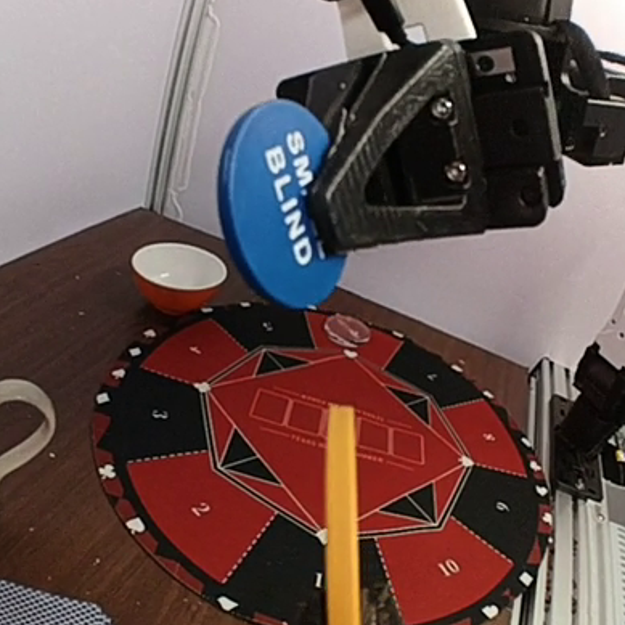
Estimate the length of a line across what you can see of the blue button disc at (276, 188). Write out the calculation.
Actual span ~ 4.5 cm
Edges: (266, 103), (290, 307)
Apparent span = sqrt((290 - 266)**2 + (307 - 103)**2) = 205 px
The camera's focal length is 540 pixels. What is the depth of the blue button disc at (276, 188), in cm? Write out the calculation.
Distance = focal length * actual span / apparent span = 540 * 4.5 / 205 = 11.9 cm
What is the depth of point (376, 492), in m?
0.488
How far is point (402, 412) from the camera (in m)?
0.608
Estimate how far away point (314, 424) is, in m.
0.545
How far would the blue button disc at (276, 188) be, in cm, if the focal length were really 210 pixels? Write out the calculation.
Distance = focal length * actual span / apparent span = 210 * 4.5 / 205 = 4.6 cm
